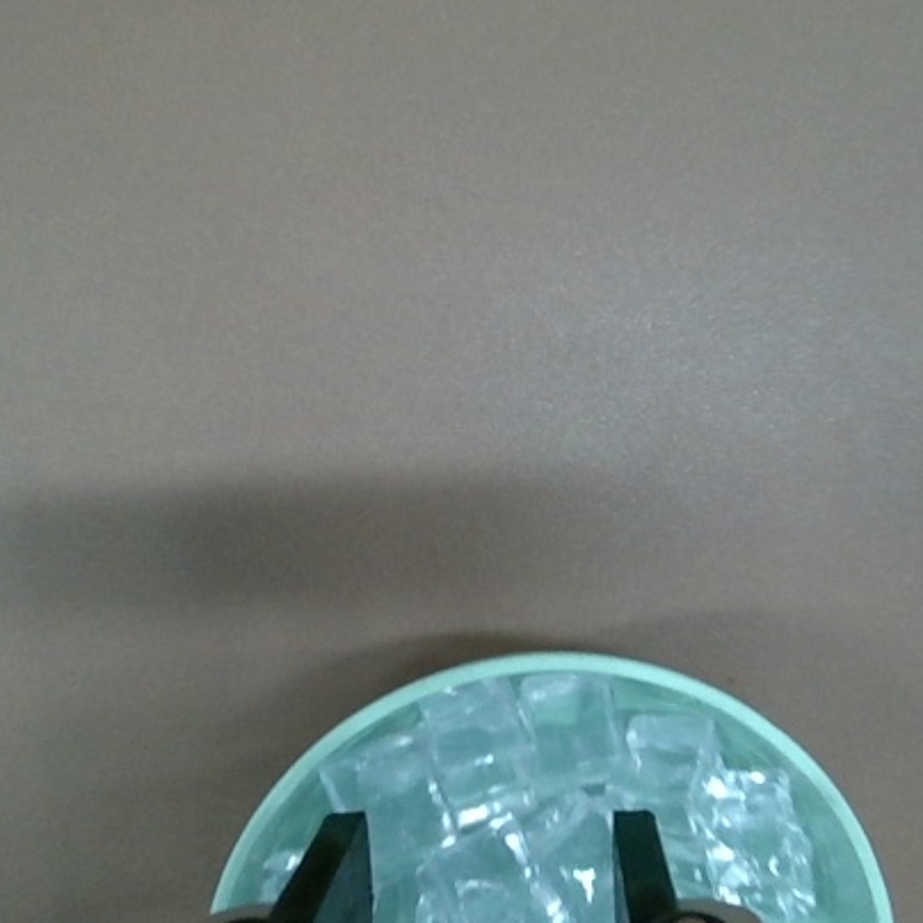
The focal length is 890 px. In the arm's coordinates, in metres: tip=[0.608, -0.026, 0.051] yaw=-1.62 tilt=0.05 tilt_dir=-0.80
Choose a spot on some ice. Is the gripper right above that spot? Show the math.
Ice: pixel (483, 750)
Where the gripper would land: (489, 834)
Gap right in the picture ≈ -0.001 m
Gap up in the picture ≈ 0.017 m
Picture right, in the arm's axes = (cos(yaw), sin(yaw)) = (cos(-1.62), sin(-1.62)) = (-0.049, -0.999)
Picture up, in the arm's axes = (-sin(yaw), cos(yaw)) = (0.999, -0.049)
Move = gap right × picture right + gap up × picture up = -0.001 × (-0.049, -0.999) + 0.017 × (0.999, -0.049) = (0.017, 0.000) m
Target = tip + move = (0.608, -0.026) + (0.017, 0.000) = (0.625, -0.026) m
Length of the move = √(0.017² + 0.000²) = 0.017 m
Lined up (within 0.02 m)? 0.017 < 0.02, so yes
